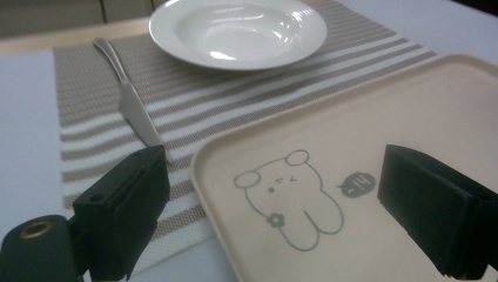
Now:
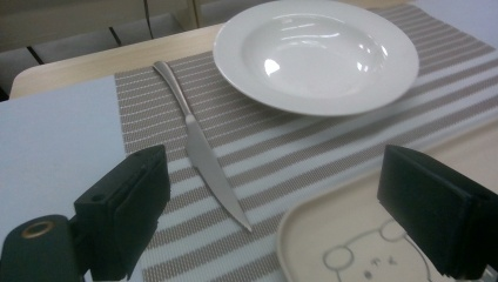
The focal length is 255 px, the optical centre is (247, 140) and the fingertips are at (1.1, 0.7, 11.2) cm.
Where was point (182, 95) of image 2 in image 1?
[120, 64]
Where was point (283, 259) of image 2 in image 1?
[197, 182]
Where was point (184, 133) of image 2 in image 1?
[118, 93]
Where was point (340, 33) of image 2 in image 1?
[264, 14]
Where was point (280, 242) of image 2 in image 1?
[193, 170]
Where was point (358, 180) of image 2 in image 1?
[270, 120]
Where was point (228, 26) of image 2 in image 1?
[165, 8]
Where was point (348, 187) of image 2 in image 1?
[261, 127]
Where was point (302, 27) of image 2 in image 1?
[232, 11]
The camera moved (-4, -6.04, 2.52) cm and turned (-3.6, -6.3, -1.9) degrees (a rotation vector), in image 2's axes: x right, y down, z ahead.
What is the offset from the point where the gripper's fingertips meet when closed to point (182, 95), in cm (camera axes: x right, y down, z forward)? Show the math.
Match in image 1: (120, 64)
Lens distortion: small
Corrected for the turn = (120, 64) rotated by (3.6, 6.3, 1.9) degrees = (154, 47)
Disparity in y = 47 - 95 = -48 px
Pixels from centre = 47 - 140 = -93 px
Depth = (focal length × move down - pixels from centre × move ahead) / disparity = (255 × (-6.04) - (-93) × 2.52) / (-48) = (-1540.2 - (-234.36)) / (-48) = -1305.84 / (-48) = 27.2 cm
Right of the camera = (x - centre x) × depth / focal length = (182 - 247) × 27.2 / 255 = -6.9 cm
Down from the camera = (y - centre y) × depth / focal length = (95 - 140) × 27.2 / 255 = -4.8 cm
From the fingertips = (right, down, depth) - fingertips = (-6.9, -4.8, 27.2) - (1.1, 0.7, 11.2) = (-8.0, -5.5, 16.0) cm
Would closing now pinch that exact spot? no
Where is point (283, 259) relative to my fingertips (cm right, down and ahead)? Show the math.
Match in image 1: (197, 182)
Lens distortion: small
Corrected for the turn = (197, 182) rotated by (3.6, 6.3, 1.9) degrees = (225, 164)
Disparity in y = 164 - 259 = -95 px
Pixels from centre = 164 - 140 = 24 px
Depth = (focal length × move down - pixels from centre × move ahead) / disparity = (255 × (-6.04) - 24 × 2.52) / (-95) = (-1540.2 - 60.48) / (-95) = -1600.68 / (-95) = 16.8 cm
Right of the camera = (x - centre x) × depth / focal length = (283 - 247) × 16.8 / 255 = 2.4 cm
Down from the camera = (y - centre y) × depth / focal length = (259 - 140) × 16.8 / 255 = 7.8 cm
From the fingertips = (right, down, depth) - fingertips = (2.4, 7.8, 16.8) - (1.1, 0.7, 11.2) = (1.3, 7.1, 5.6) cm
Would closing now pinch that exact spot? no
